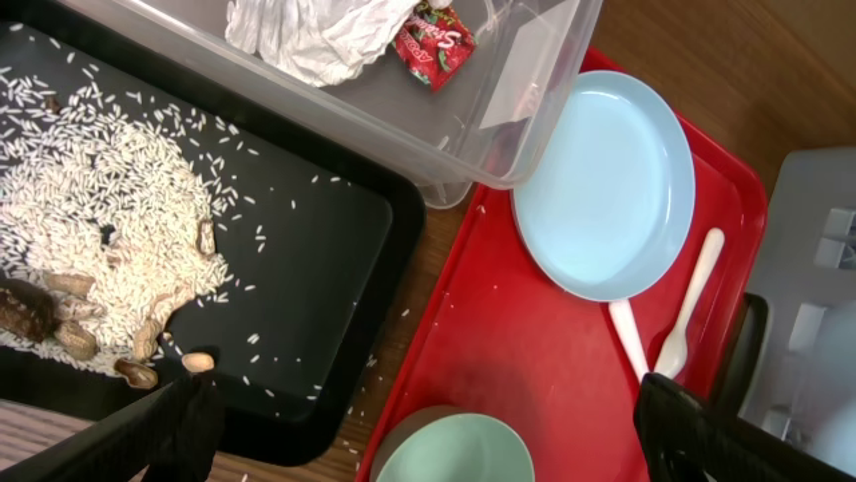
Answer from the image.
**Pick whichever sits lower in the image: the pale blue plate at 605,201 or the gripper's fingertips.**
the gripper's fingertips

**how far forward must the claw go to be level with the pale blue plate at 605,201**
27.7 centimeters

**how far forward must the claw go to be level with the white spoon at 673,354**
24.0 centimeters

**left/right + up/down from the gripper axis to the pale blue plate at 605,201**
right: 15.0 centimeters, then down: 5.9 centimeters

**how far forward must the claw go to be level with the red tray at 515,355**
20.1 centimeters

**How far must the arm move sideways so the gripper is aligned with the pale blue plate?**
right: 15.0 centimeters

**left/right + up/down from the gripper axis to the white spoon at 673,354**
right: 22.4 centimeters, then down: 19.3 centimeters

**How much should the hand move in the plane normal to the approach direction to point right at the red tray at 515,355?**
right: 6.9 centimeters, then down: 16.1 centimeters

